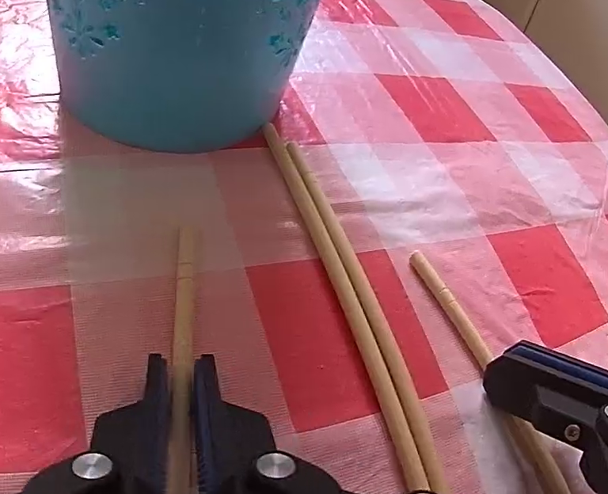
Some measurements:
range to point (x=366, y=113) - 0.23 metres
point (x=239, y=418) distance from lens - 0.10 metres
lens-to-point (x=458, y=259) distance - 0.19 metres
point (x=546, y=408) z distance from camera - 0.13 metres
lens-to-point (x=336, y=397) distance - 0.14 metres
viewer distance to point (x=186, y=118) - 0.17 metres
